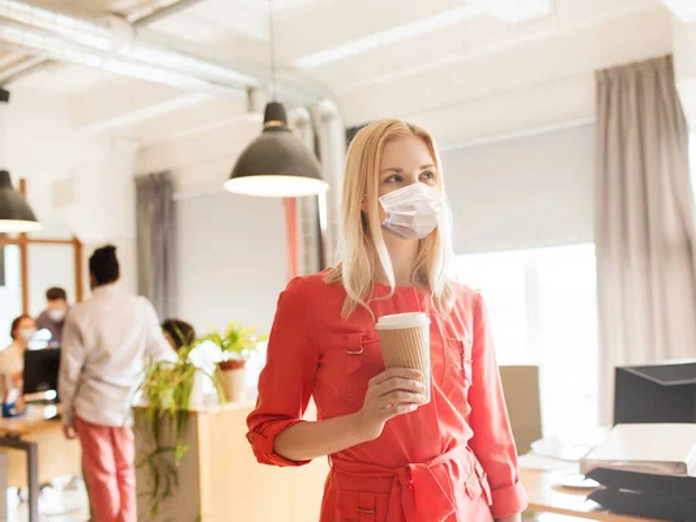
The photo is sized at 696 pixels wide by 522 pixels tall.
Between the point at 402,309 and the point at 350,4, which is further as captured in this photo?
the point at 350,4

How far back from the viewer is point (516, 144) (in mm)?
5301

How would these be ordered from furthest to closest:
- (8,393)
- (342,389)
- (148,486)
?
(8,393), (148,486), (342,389)

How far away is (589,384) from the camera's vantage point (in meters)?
5.17

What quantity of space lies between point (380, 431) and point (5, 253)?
829 cm

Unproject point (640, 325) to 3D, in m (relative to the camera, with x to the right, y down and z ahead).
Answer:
(1.90, 0.42, 4.58)

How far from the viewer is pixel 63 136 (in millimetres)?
7398

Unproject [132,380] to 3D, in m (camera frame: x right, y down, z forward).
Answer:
(-1.25, 0.69, 4.11)

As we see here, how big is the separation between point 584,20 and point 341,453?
419 cm

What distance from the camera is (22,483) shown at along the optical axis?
4.43 m

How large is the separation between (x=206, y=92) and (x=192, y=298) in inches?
116

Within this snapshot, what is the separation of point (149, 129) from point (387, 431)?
7004 mm

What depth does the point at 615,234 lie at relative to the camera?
4.70 m

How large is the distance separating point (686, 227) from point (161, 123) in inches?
210

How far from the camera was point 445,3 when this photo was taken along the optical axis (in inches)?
190

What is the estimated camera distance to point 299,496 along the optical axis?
3715mm

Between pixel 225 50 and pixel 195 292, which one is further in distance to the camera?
pixel 195 292

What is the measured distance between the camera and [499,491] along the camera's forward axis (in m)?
1.48

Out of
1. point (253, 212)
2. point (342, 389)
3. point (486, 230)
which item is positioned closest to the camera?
point (342, 389)

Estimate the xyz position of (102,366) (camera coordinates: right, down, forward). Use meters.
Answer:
(-1.39, 0.60, 4.02)

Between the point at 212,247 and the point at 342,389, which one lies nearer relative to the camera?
the point at 342,389

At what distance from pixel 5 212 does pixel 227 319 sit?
272 cm

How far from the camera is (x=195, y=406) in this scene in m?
3.38
